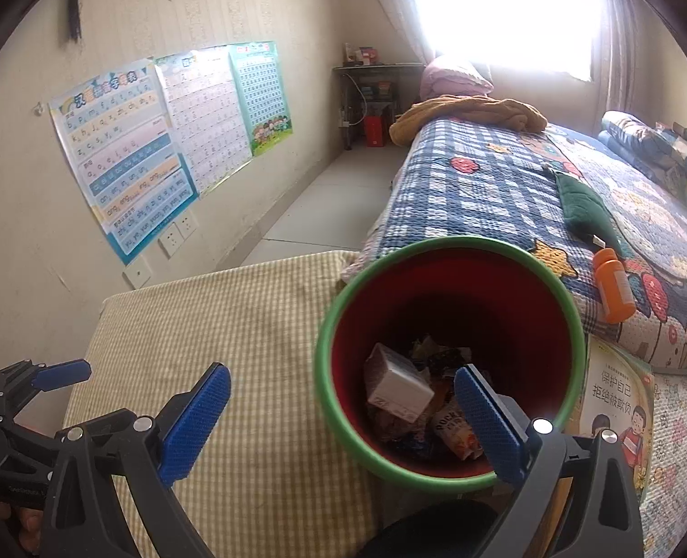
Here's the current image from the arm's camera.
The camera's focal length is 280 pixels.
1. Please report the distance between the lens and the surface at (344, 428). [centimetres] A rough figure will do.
About 18 centimetres
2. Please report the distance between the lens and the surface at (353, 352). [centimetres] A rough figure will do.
About 29 centimetres
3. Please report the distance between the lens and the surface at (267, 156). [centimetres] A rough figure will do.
About 128 centimetres
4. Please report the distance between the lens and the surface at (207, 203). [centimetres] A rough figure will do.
About 98 centimetres
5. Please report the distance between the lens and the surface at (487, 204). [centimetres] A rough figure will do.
About 47 centimetres
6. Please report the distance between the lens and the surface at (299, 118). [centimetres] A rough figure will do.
About 146 centimetres
